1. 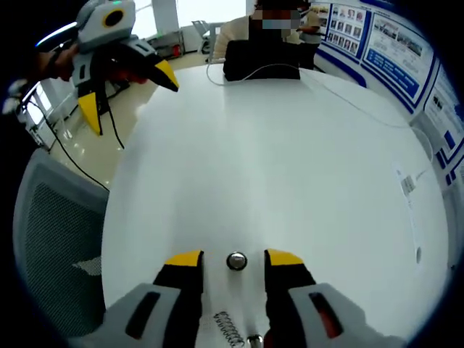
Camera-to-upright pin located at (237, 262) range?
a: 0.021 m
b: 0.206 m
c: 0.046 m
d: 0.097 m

d: 0.097 m

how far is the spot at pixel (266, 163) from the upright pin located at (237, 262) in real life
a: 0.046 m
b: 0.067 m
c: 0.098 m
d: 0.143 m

d: 0.143 m

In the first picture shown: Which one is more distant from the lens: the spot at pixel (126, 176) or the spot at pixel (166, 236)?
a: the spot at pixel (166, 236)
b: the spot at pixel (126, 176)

b: the spot at pixel (126, 176)

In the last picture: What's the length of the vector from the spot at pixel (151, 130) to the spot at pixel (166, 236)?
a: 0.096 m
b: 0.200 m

b: 0.200 m

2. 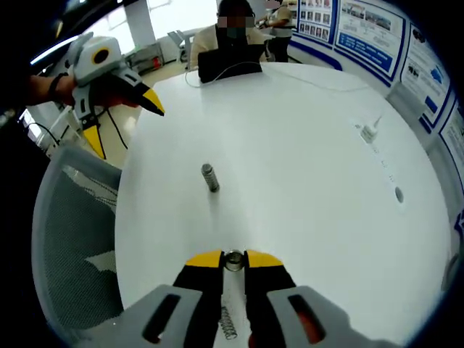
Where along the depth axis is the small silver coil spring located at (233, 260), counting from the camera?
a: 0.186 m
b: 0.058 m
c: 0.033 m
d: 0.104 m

d: 0.104 m

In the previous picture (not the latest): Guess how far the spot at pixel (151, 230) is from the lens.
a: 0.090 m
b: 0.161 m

b: 0.161 m

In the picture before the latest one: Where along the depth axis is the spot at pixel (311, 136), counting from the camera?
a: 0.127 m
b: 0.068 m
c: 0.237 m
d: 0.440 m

c: 0.237 m

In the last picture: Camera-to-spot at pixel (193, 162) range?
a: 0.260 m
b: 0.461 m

a: 0.260 m

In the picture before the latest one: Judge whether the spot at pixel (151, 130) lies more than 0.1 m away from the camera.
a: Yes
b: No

a: Yes

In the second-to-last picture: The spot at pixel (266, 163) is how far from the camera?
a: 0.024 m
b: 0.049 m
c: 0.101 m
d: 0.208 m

d: 0.208 m

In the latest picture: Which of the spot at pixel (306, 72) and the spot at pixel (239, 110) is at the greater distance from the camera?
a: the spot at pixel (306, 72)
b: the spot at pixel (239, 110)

a: the spot at pixel (306, 72)

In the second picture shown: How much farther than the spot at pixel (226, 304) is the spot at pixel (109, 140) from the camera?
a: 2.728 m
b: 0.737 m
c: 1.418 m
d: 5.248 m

c: 1.418 m

